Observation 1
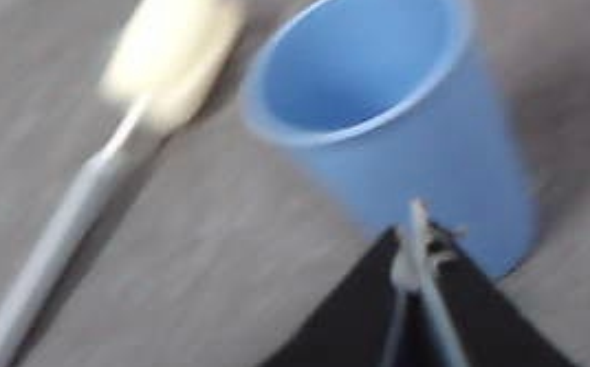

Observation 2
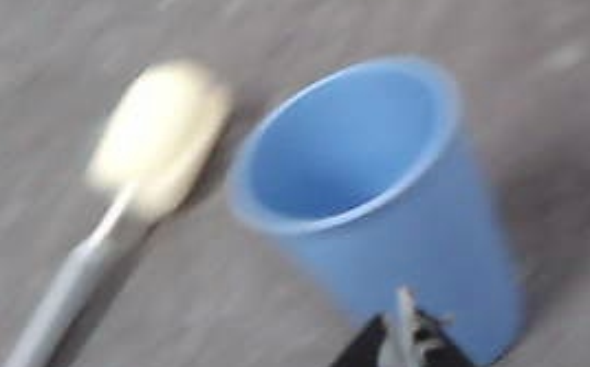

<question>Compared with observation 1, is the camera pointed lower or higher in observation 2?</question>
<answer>higher</answer>
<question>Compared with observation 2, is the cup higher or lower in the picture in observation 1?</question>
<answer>higher</answer>
